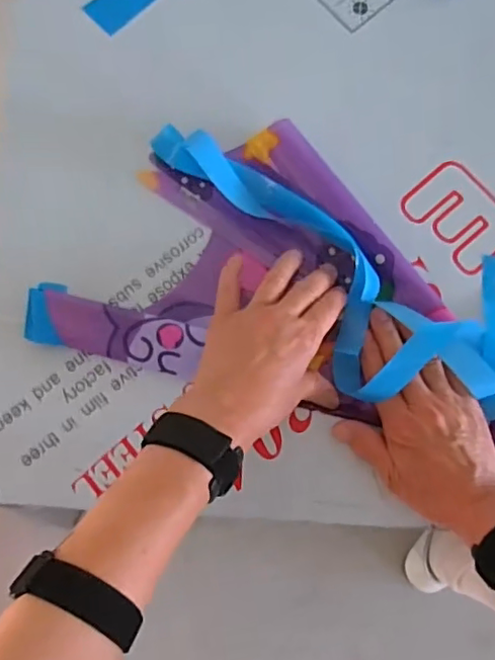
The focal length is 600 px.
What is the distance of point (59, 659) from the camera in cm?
28.1

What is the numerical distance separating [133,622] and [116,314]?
0.243m

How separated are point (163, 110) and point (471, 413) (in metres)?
0.383

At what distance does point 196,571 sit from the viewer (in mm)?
894

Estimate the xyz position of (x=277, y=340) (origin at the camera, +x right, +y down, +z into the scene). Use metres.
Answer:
(0.022, 0.009, 0.422)

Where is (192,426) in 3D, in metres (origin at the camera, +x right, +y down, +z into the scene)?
(-0.033, 0.060, 0.370)

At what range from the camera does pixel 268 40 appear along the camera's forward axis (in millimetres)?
583

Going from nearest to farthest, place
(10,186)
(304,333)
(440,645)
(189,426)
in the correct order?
(189,426), (304,333), (10,186), (440,645)

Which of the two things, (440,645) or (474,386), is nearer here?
(474,386)

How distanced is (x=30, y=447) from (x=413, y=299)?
0.334 meters

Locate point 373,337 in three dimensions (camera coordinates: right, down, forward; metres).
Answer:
(0.102, 0.007, 0.484)

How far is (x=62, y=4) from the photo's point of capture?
0.581 m

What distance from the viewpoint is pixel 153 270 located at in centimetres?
52.2

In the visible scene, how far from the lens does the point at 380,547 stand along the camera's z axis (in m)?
0.901

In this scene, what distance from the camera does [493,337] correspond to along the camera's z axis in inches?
18.98

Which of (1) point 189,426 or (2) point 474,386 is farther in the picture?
(2) point 474,386

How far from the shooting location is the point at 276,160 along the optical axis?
1.701ft

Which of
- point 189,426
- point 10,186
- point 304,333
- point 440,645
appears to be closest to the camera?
point 189,426

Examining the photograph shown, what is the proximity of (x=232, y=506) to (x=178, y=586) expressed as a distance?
1.601 feet

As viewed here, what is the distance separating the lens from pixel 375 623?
0.874 metres

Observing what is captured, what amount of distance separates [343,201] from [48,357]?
27.7cm

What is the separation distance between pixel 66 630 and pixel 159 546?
0.061 metres

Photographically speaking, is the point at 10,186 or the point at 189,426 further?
the point at 10,186
